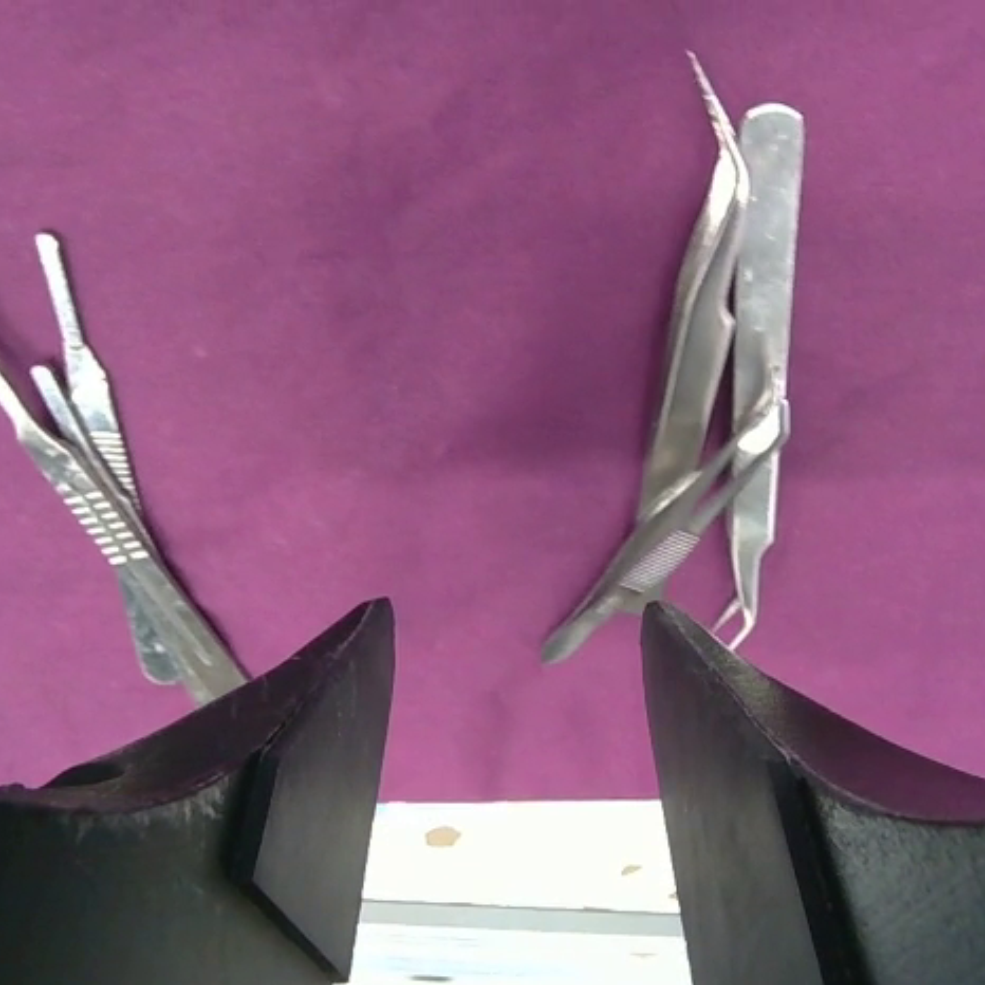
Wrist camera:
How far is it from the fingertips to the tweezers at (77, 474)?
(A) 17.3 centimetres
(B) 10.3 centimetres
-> (B)
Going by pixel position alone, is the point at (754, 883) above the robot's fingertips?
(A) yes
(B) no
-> (B)
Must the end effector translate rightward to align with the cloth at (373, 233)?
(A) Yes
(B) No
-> (B)
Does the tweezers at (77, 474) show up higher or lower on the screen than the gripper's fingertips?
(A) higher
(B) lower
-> (A)
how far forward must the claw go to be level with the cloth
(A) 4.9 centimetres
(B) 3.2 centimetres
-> (A)
